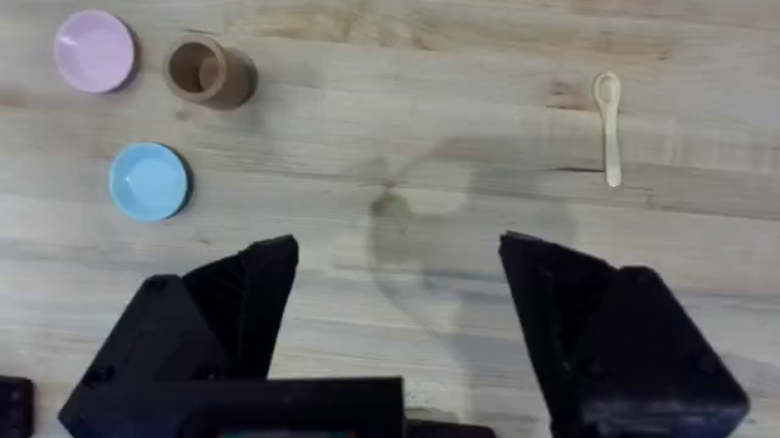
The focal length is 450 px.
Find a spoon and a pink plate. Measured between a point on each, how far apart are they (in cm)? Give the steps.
Spoon: pixel (607, 86), depth ≈ 43.7 cm
Pink plate: pixel (93, 43), depth ≈ 43.9 cm
Gap in the image plane ≈ 50.8 cm
Depth gap = 43.9 - 43.7 = 0.2 cm
Distance = √(gap in the image plane² + depth gap²) = √(50.8² + 0.2²) = 50.8 cm
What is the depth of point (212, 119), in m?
0.448
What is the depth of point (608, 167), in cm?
44.1
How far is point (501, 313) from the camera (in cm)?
45.9
